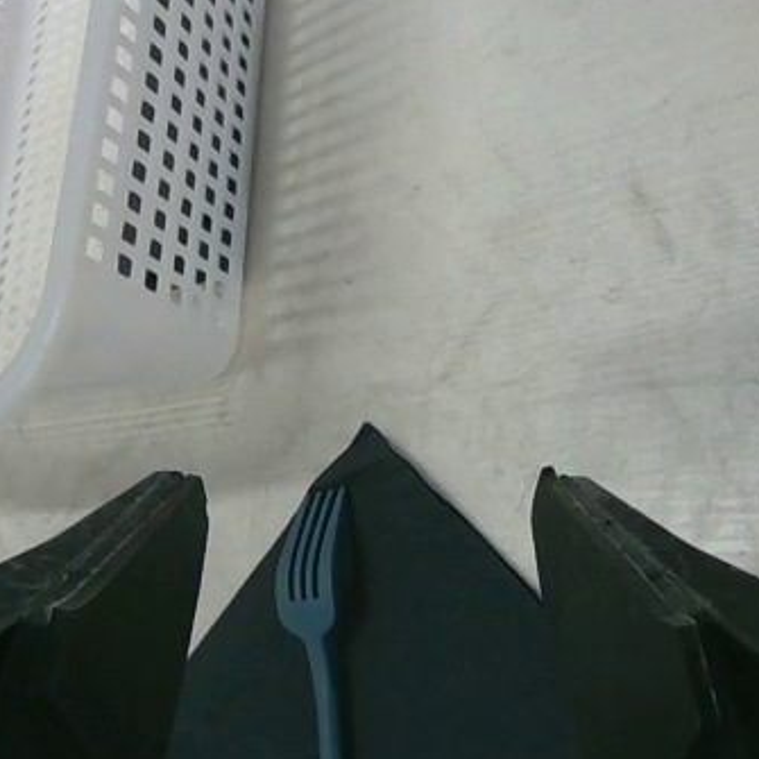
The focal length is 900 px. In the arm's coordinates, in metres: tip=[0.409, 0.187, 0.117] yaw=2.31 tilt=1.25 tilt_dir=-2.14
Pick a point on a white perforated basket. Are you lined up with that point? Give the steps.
White perforated basket: at (3, 166)
Going straight down, the gripper lands at: (624, 537)
Offset right in the image ≈ -0.321 m
Offset up in the image ≈ 0.214 m
Image right, in the arm's axes = (cos(yaw), sin(yaw)) = (cos(2.31), sin(2.31)) = (-0.674, 0.739)
Image up, in the arm's axes = (-sin(yaw), cos(yaw)) = (-0.739, -0.674)
Move = offset right · image right + offset up · image up = -0.321 · (-0.674, 0.739) + 0.214 · (-0.739, -0.674) = (0.058, -0.381) m
Goal = tip + move = (0.409, 0.187) + (0.058, -0.381) = (0.467, -0.194) m
Length of the move = √(0.058² + (-0.381)²) = 0.385 m
Lined up (within 0.02 m)? 0.385 ≥ 0.02, so no
